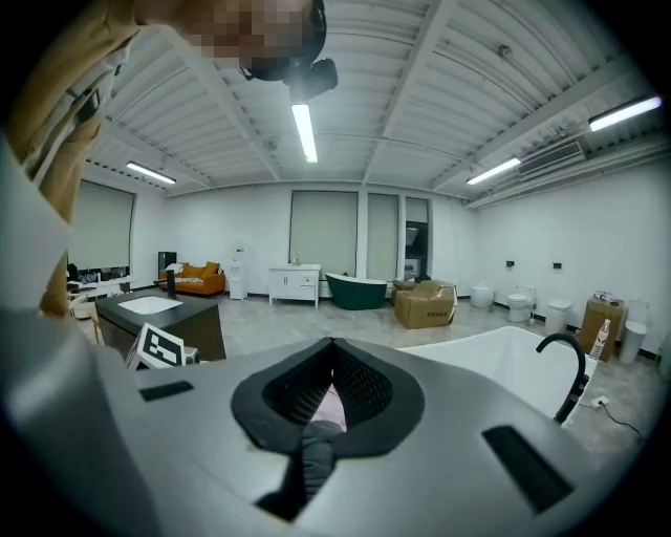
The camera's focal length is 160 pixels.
point (402, 252) distance from viewpoint = 11.5 feet.
closer one (point (263, 310), point (450, 274)) = Point (263, 310).
point (450, 274) → point (263, 310) length = 14.1 feet.
point (242, 251) camera range = 10.6 feet.
straight-line distance point (402, 252) to point (447, 314) = 5.8 feet.
camera range to point (447, 314) = 6.7 feet.
dist point (208, 340) to point (219, 282) = 10.6 feet.
